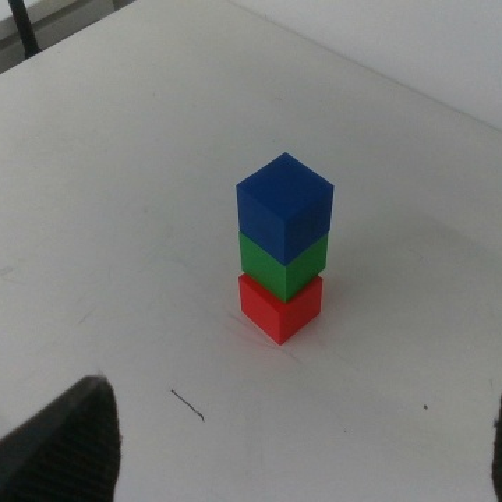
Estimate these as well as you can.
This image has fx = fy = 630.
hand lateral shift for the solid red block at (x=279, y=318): Left by 0.002 meters
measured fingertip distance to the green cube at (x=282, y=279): 0.358 meters
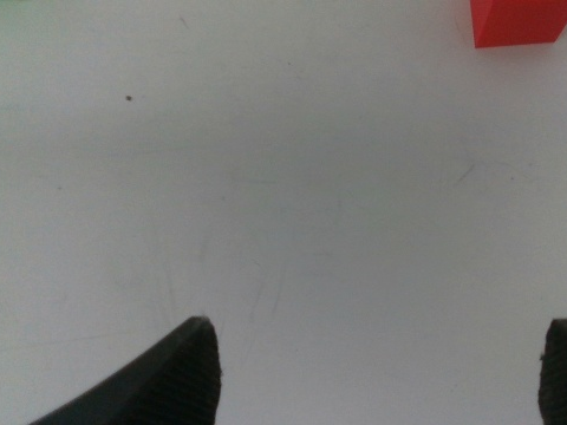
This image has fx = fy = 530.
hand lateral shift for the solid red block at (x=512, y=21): Right by 0.082 meters
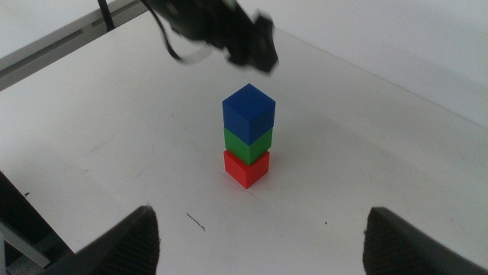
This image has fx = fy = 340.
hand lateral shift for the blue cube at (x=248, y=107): Left by 0.001 meters
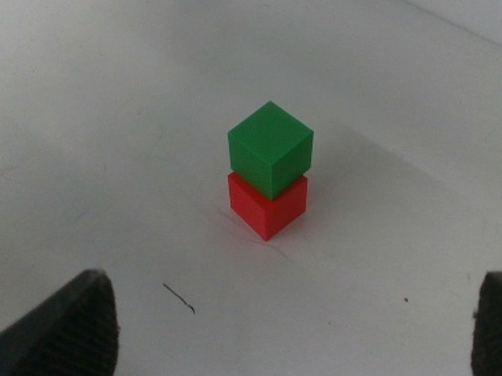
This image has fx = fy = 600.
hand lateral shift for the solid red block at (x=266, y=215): Left by 0.004 meters
